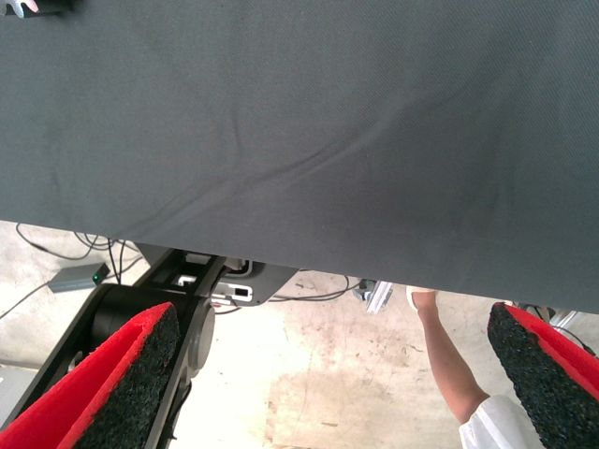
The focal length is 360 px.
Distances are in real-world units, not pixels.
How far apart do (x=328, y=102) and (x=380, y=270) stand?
123 millimetres

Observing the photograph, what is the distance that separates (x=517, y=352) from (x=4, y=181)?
11.70 inches

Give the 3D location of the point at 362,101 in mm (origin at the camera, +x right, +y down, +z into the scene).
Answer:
(33, -70, 194)

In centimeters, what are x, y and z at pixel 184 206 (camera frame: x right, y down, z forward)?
(-7.7, -1.6, 23.9)

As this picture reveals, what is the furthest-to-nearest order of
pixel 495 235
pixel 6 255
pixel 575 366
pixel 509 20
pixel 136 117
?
pixel 6 255, pixel 495 235, pixel 136 117, pixel 509 20, pixel 575 366

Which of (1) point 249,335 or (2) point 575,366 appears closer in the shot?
(2) point 575,366

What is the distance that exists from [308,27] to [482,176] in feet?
0.425

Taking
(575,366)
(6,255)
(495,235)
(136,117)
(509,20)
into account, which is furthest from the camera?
(6,255)

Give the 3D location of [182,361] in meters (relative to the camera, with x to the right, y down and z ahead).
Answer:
(-0.158, 0.174, 0.477)

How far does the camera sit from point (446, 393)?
931mm

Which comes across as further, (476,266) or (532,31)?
(476,266)

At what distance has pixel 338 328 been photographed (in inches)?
65.42

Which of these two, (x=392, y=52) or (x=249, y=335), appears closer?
(x=392, y=52)

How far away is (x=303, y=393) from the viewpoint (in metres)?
1.976

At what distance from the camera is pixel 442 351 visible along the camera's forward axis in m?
1.010

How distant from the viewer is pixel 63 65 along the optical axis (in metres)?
0.193

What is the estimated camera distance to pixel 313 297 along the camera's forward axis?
1561 mm

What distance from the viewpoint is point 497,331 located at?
0.305 feet

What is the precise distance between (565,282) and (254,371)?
6.026 feet

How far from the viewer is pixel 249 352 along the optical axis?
1.799 m

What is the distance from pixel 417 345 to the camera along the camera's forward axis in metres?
1.691

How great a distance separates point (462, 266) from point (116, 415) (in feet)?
0.768
